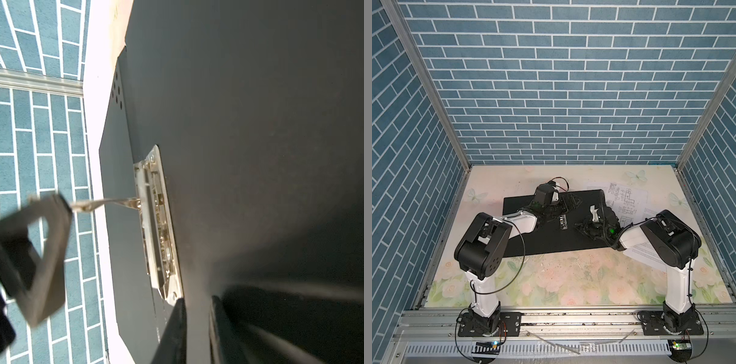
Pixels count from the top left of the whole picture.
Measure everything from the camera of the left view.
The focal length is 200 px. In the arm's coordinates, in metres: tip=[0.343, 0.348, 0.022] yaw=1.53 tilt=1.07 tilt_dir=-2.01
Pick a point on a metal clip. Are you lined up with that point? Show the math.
Metal clip: pixel (158, 226)
Going straight down, the gripper lands at: (212, 298)
Offset right in the image ≈ -0.055 m
Offset up in the image ≈ 0.021 m
Image right, in the arm's axes = (cos(yaw), sin(yaw)) = (cos(1.53), sin(1.53)) = (0.041, 0.999)
Image up, in the arm's axes = (-sin(yaw), cos(yaw)) = (-0.999, 0.041)
Move = offset right × image right + offset up × image up = -0.055 × (0.041, 0.999) + 0.021 × (-0.999, 0.041) = (-0.023, -0.054) m
Target = tip + move = (0.343, 0.348) + (-0.023, -0.054) = (0.320, 0.294) m
Length of the move = √((-0.023)² + (-0.054)²) = 0.059 m
Lined up (within 0.02 m)? 0.059 ≥ 0.02, so no
